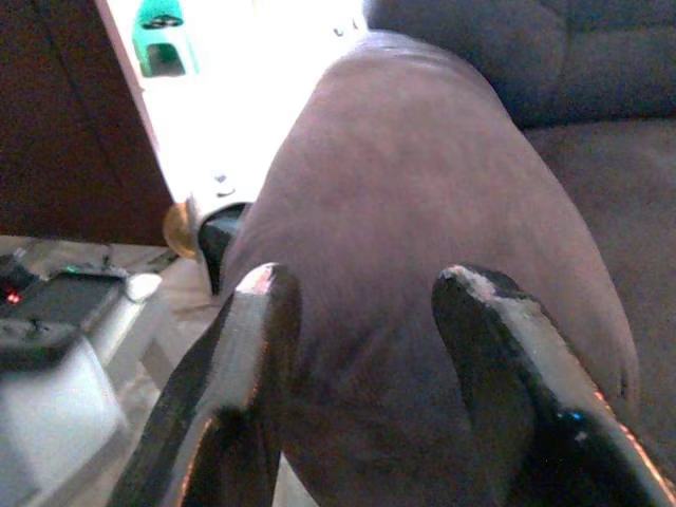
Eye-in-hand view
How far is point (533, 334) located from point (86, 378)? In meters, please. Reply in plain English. Point (533, 334) and point (86, 378) are 0.461 m apart.
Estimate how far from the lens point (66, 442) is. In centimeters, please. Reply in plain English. Point (66, 442) sits 36.3 cm from the camera.
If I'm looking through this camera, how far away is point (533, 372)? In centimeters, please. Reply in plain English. In camera coordinates, point (533, 372) has a depth of 6.1 cm.
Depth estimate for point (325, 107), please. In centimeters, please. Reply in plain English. Point (325, 107) is at a depth of 37.8 cm.
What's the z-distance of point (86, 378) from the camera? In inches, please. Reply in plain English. The estimated depth of point (86, 378) from the camera is 16.4 in.
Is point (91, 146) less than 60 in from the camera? Yes.
